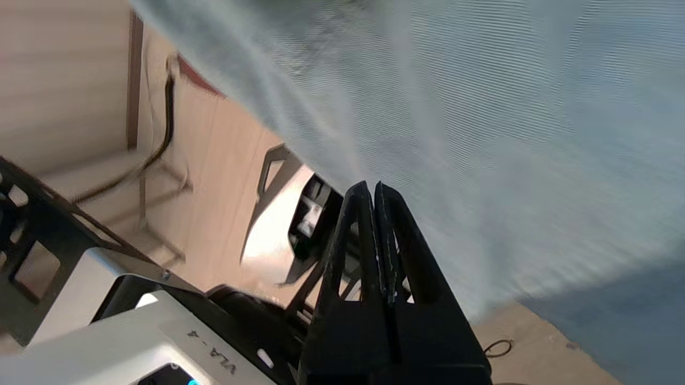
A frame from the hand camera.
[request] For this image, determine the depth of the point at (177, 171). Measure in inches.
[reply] 57.1 in
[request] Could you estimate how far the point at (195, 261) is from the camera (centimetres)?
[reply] 161.4 cm
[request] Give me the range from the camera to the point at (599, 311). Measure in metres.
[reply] 0.248 m
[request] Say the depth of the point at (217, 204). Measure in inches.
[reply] 55.5 in
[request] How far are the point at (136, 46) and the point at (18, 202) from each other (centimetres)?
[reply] 109.9 cm
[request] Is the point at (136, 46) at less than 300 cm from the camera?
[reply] yes
